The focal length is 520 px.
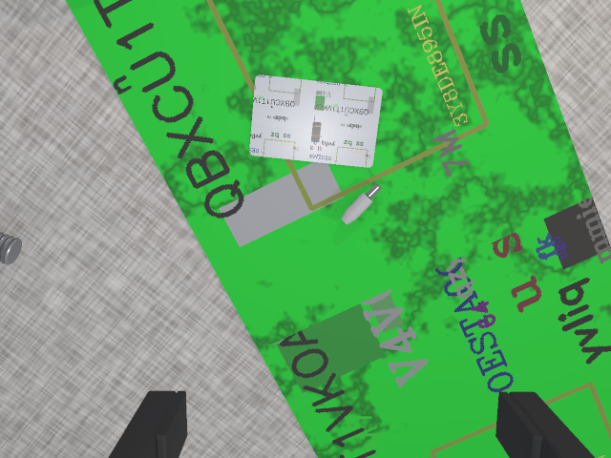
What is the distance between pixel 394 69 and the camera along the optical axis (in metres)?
0.350

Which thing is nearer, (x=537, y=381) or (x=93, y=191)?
(x=93, y=191)

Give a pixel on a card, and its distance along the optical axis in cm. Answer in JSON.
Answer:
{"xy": [314, 121], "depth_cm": 35.5}

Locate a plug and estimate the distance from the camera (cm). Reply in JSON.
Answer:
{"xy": [360, 205], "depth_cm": 36.0}

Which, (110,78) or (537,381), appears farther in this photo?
(537,381)

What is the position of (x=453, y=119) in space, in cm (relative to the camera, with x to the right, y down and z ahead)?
(10.2, -7.5, 35.8)

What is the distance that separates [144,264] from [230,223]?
70mm

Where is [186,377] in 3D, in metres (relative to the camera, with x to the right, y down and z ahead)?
(-0.091, 0.113, 0.398)

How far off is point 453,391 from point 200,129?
0.895ft

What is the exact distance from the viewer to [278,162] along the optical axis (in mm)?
362

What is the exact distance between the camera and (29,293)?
38.1 centimetres

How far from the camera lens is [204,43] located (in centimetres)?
34.4

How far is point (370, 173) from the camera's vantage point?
14.36 inches

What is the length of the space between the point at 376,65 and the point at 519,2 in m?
0.101

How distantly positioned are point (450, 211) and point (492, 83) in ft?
0.298

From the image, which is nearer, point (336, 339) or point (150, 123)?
point (150, 123)

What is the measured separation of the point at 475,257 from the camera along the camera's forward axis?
1.245 ft

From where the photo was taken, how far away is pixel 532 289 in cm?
38.6

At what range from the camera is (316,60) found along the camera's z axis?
347mm
